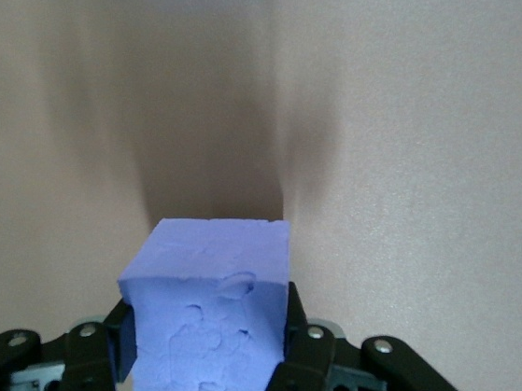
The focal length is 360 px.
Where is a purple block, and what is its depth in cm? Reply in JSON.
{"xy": [204, 286], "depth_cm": 12.3}
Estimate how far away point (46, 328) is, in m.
0.237
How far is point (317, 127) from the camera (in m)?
0.170
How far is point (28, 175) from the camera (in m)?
0.207
